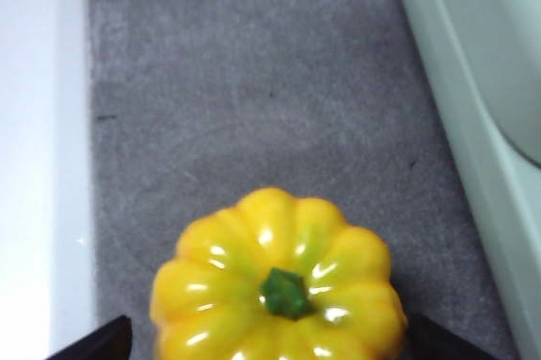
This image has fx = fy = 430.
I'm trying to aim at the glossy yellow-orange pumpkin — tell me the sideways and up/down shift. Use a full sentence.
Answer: The sideways and vertical offset from the gripper's axis to the glossy yellow-orange pumpkin is 0.001 m right and 0.006 m up.
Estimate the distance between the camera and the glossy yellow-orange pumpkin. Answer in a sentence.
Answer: The distance from the camera to the glossy yellow-orange pumpkin comes out to 0.118 m.
